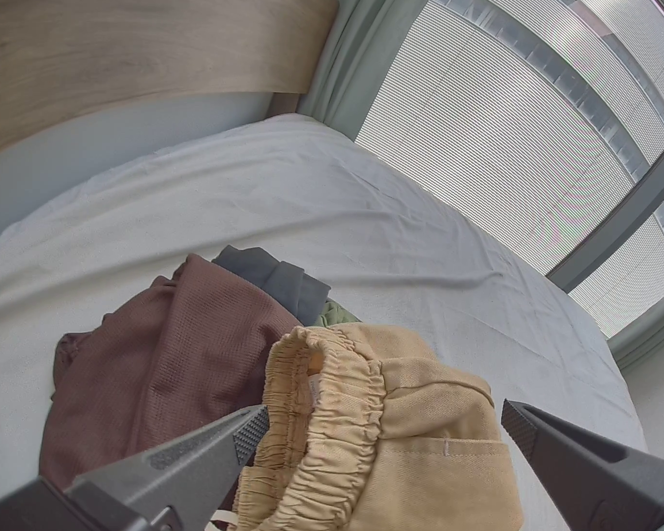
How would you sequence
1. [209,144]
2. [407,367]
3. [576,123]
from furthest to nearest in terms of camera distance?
[576,123], [209,144], [407,367]

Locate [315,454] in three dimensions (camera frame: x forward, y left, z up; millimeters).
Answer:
(83, 9, -73)

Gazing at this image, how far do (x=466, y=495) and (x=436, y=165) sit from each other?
1192 mm

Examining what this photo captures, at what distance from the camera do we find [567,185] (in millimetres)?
862

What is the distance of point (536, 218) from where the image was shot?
1.003 metres

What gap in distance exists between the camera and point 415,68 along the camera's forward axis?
84.2cm

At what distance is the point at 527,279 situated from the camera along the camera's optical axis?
800 millimetres

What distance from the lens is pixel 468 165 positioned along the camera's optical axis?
99.1 cm

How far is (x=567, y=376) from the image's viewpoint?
0.446m

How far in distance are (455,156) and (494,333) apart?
0.865 metres

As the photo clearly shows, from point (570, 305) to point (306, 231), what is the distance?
1.324 meters

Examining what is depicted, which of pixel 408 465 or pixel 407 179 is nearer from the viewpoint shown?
pixel 408 465

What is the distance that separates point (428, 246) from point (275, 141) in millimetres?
501

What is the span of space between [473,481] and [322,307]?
0.739 feet

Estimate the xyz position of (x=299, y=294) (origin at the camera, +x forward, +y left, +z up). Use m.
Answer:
(0.276, 0.036, -0.031)

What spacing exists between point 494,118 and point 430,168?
36.3 centimetres

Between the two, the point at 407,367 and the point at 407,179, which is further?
the point at 407,179

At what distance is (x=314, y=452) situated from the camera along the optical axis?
8.3 centimetres

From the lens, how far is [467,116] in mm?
880

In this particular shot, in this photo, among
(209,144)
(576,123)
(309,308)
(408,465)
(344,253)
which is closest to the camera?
(408,465)

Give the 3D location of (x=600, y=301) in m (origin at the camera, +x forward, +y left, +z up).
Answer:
(0.967, -1.605, -0.198)

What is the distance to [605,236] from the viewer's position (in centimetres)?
83.3

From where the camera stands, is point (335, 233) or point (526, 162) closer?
point (335, 233)
